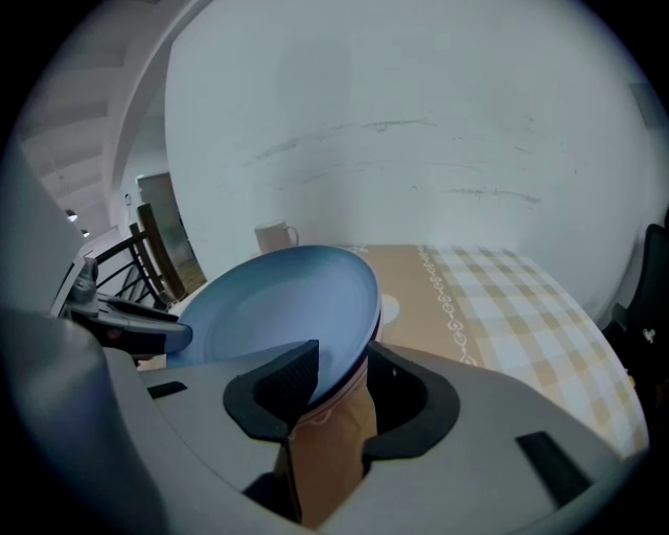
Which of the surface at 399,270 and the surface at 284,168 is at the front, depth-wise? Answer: surface at 399,270
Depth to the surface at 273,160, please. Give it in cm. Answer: 37.2
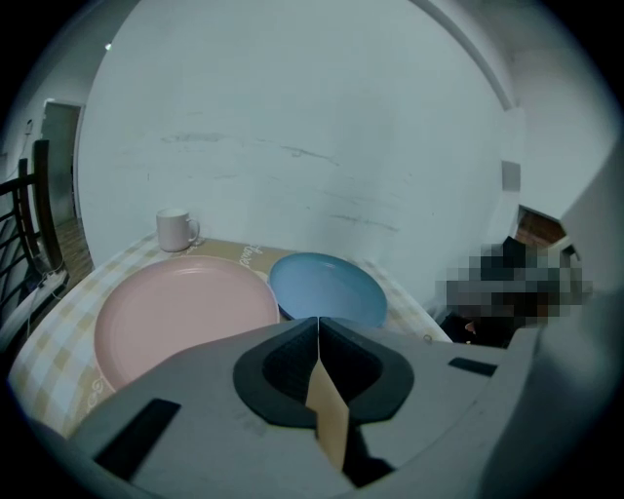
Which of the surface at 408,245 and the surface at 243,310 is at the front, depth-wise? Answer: surface at 243,310
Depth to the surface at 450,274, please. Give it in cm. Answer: 74.5
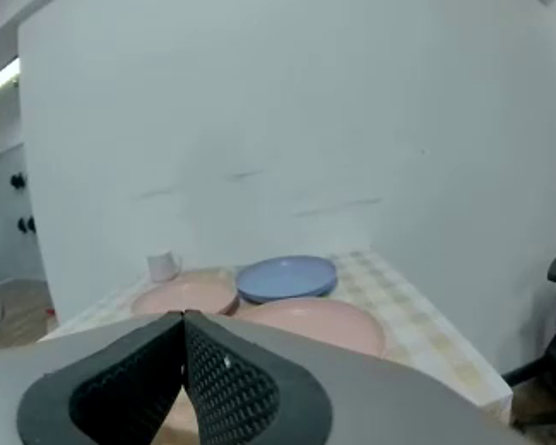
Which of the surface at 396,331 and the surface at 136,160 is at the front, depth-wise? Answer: surface at 396,331
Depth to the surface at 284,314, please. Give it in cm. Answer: 49.2
